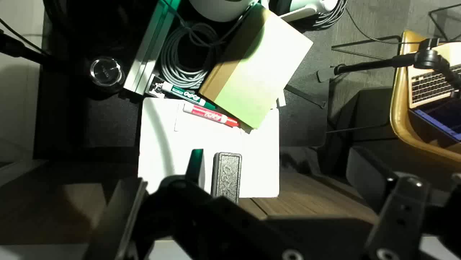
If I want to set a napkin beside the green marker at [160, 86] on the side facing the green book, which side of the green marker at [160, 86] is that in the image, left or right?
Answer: Right
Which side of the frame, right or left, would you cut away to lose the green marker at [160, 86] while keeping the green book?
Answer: Left
